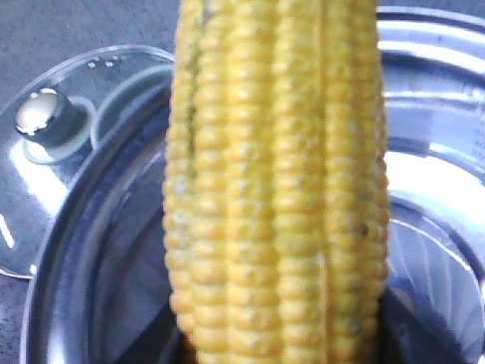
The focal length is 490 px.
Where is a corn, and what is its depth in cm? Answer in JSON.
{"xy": [277, 209], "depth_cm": 8.7}
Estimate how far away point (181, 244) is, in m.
0.091
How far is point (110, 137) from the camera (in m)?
0.235
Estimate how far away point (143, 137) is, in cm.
23.9
